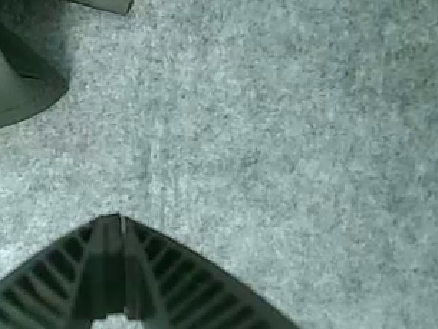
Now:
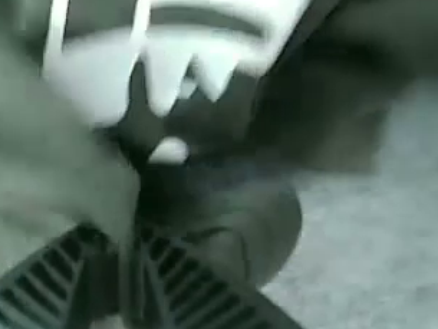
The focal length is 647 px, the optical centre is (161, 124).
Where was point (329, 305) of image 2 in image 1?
[91, 107]
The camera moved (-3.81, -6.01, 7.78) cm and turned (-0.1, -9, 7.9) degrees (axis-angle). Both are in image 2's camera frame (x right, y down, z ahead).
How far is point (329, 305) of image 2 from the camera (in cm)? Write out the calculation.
Same point in image 1: (91, 107)
Lens distortion: small
Corrected for the turn = (91, 107) rotated by (0.1, 9, -7.9) degrees = (191, 109)
Disparity in y = 109 − 305 = -196 px
Pixels from centre = 109 − 124 = -15 px
Depth = (focal length × move down − pixels from centre × move ahead) ÷ disparity = (647 × (-6.01) − (-15) × 7.78) ÷ (-196) = (-3888.47 − (-116.7)) ÷ (-196) = -3771.77 ÷ (-196) = 19.2 cm
